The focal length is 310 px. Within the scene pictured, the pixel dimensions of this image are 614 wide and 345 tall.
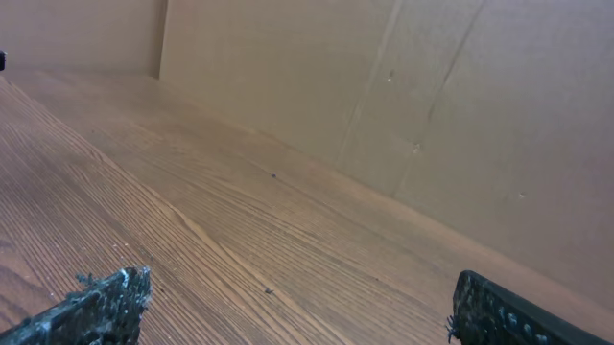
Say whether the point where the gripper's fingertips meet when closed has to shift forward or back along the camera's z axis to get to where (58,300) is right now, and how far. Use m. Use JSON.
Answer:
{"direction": "forward", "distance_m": 0.172}

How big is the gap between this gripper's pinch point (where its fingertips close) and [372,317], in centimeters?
29.0

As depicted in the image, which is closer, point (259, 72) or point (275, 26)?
point (275, 26)

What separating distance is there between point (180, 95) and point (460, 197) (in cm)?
79.0

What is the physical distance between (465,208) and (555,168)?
0.499 feet

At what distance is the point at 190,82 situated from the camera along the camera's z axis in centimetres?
92.9

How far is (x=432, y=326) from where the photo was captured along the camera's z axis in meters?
0.356

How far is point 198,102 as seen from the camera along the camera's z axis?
0.898 meters

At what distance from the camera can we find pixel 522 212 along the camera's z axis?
0.530 meters

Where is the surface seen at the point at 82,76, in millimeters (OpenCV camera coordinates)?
(-598, -256, 832)

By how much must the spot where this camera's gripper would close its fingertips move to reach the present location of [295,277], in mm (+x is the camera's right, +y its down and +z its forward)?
(-10, 92, 274)

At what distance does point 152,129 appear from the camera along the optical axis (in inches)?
25.00

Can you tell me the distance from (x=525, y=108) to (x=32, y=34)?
1.091 m

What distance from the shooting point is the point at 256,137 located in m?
0.760

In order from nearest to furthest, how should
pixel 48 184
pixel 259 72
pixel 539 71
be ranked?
pixel 48 184
pixel 539 71
pixel 259 72

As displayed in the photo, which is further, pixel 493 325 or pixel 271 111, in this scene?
pixel 271 111

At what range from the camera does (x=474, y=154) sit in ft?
1.821

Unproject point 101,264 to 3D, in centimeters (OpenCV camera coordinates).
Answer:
(-20.4, 9.5, 31.0)

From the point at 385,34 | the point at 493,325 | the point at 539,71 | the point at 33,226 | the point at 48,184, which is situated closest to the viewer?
the point at 493,325

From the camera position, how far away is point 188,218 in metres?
0.414

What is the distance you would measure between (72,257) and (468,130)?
60.1 centimetres

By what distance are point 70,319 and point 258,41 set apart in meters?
0.786

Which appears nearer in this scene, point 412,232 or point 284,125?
point 412,232

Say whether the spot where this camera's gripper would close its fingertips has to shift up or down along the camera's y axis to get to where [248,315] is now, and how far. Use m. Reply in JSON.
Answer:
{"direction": "down", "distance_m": 0.107}

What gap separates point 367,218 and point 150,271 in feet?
1.158

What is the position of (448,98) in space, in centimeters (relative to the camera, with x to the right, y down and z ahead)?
(26.1, -13.2, 56.2)

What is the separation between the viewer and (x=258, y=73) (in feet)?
2.576
